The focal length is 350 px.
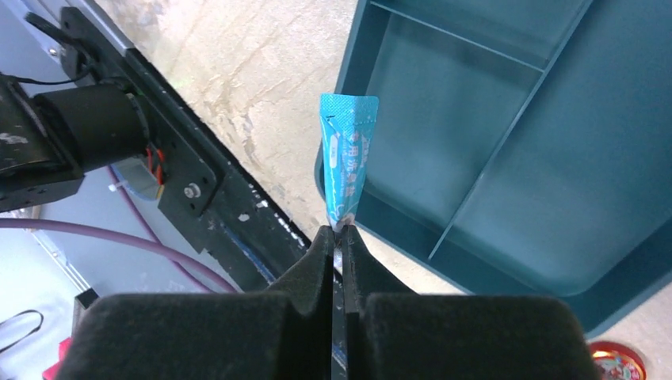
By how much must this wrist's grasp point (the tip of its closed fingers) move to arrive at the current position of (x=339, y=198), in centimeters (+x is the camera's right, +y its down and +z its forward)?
(0.1, -1.4, -1.7)

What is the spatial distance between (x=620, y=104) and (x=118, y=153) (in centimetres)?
31.7

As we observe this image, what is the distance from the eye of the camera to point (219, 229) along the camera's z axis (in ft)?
1.01

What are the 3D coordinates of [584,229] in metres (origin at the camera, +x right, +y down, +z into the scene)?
(0.113, 0.016, 0.159)

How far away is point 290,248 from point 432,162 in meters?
0.14

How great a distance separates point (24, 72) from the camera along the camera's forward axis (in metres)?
0.40

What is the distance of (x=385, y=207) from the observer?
20.7 centimetres

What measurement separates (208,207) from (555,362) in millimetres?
308

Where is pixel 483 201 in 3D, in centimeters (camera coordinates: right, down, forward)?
(7.3, 0.3, 17.9)

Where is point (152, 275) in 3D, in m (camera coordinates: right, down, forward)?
(-0.241, 0.101, 0.433)

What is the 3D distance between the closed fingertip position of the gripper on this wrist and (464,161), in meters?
0.07

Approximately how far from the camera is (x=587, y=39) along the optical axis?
13.0 centimetres

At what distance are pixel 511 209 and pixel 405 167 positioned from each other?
5.9cm

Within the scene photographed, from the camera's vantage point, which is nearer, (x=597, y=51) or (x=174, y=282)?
(x=597, y=51)

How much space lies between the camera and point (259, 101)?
231 mm

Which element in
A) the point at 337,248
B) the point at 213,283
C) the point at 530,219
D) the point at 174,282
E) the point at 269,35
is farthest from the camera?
the point at 174,282

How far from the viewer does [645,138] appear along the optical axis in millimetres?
134

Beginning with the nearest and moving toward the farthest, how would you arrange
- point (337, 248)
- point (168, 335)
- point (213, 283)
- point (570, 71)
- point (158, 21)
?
point (168, 335) → point (337, 248) → point (570, 71) → point (158, 21) → point (213, 283)

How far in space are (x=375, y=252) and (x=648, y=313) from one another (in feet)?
0.47

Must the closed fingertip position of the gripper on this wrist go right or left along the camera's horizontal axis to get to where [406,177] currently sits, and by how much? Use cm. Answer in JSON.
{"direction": "right", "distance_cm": 3.8}

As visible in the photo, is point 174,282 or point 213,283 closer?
point 213,283

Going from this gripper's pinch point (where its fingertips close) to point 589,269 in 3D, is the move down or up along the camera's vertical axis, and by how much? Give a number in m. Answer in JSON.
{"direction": "down", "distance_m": 0.021}

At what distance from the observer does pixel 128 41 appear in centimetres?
28.0

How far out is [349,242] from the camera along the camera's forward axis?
0.387 feet

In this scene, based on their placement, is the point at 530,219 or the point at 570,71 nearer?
the point at 570,71

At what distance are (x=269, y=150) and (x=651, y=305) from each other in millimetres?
230

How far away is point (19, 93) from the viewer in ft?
0.71
